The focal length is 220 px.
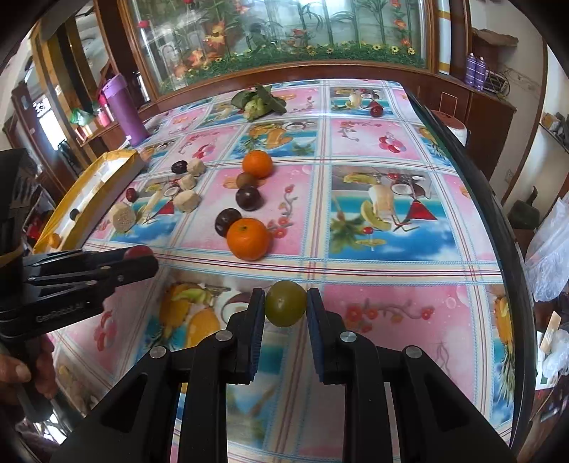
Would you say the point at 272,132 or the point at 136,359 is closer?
the point at 136,359

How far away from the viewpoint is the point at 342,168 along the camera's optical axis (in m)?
0.237

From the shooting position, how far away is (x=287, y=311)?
0.367ft

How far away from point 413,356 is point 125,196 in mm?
414

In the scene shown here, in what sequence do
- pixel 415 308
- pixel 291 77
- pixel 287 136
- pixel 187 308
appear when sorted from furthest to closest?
1. pixel 291 77
2. pixel 287 136
3. pixel 187 308
4. pixel 415 308

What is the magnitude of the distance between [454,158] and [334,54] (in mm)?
1092

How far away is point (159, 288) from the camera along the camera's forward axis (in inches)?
7.03

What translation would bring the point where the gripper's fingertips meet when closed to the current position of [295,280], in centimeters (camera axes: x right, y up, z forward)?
(0.9, 0.4, 3.5)

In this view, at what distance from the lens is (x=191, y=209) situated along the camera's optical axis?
233 mm

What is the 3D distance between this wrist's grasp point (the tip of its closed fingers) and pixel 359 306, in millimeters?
56

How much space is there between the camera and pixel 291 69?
3.056 feet

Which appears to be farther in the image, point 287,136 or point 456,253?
point 287,136

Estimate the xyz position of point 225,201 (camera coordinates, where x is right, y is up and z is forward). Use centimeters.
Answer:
(-6.3, 4.1, 23.5)

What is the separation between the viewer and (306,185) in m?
0.229

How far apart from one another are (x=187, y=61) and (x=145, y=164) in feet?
3.839

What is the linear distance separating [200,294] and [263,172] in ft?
0.479

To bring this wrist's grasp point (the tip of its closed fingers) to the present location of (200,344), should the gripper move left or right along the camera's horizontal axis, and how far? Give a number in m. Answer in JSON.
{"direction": "left", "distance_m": 0.032}

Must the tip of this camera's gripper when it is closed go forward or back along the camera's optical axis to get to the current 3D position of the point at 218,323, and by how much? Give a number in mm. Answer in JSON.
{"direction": "forward", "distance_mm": 23}

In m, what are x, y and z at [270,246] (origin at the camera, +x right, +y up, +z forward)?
(-0.011, -0.008, 0.188)

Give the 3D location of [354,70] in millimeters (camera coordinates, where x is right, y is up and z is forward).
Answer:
(384, 894, 869)

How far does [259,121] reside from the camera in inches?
14.36

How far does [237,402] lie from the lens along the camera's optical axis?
112 mm

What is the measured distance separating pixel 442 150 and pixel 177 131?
1.772ft

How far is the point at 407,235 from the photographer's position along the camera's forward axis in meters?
0.170

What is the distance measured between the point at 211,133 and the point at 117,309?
34.3 cm

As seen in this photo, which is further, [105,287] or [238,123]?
[238,123]

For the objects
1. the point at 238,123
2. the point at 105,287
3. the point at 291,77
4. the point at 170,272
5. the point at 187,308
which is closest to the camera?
the point at 105,287
